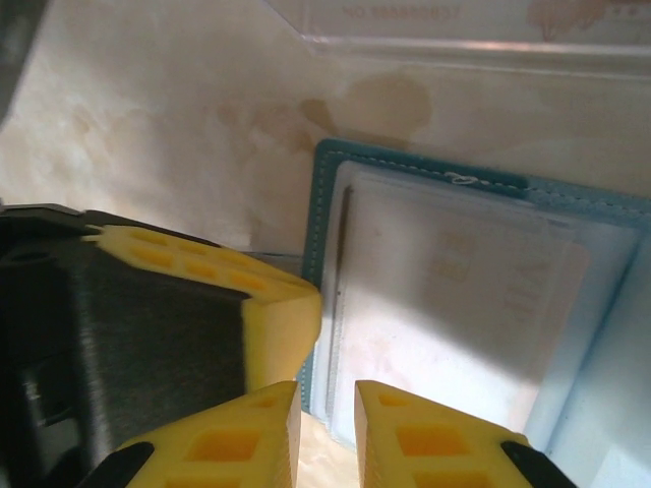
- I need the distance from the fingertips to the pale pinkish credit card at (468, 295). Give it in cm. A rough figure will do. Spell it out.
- Four centimetres.
